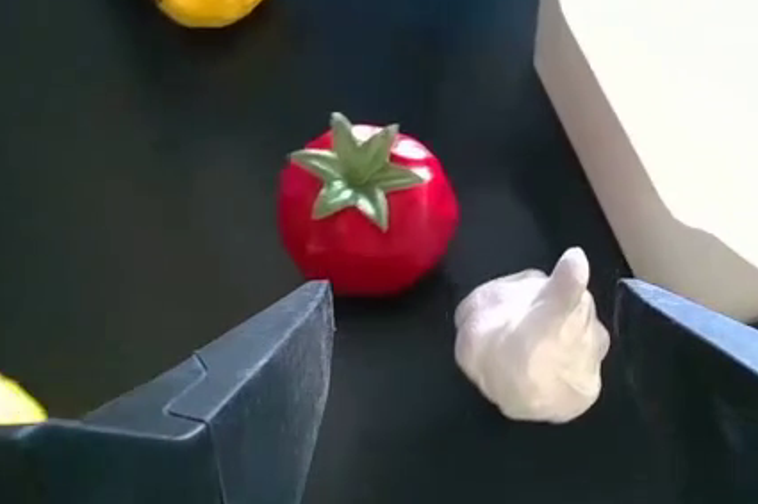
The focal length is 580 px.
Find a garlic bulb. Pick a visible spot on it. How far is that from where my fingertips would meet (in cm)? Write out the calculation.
Where the fingertips would meet: at (488, 305), depth: about 10.9 cm
Garlic bulb: at (532, 351), depth: about 19.8 cm
Ahead = object depth - fingertip depth = 19.8 - 10.9 = 8.9 cm
Right of the fingertips: about 2.3 cm
Down from the fingertips: about 3.1 cm
Distance = sqrt(ahead^2 + right^2 + down^2) = sqrt(8.9^2 + 2.3^2 + 3.1^2) = 9.7 cm
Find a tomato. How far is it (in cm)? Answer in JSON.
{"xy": [366, 209], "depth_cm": 20.3}
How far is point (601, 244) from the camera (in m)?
0.268
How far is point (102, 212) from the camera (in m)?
0.265
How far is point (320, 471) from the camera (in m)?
0.220
